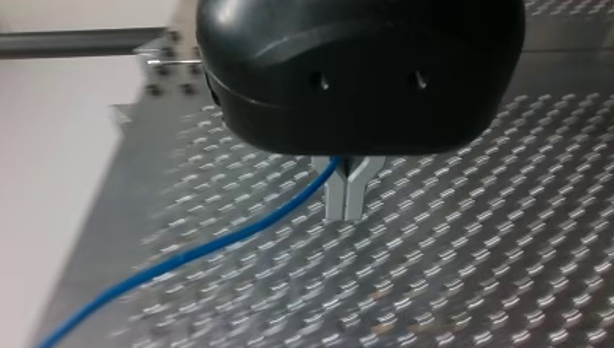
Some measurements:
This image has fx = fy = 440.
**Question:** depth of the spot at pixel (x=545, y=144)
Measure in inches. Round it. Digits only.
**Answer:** 13

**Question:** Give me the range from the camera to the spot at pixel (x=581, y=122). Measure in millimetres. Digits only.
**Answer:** 344

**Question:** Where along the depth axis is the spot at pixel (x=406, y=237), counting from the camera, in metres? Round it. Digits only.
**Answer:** 0.28

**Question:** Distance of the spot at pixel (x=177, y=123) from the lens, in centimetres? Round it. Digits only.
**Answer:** 36

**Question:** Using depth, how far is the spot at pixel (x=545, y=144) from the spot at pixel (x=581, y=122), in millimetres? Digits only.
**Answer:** 43

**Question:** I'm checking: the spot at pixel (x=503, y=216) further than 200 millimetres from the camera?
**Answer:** Yes.

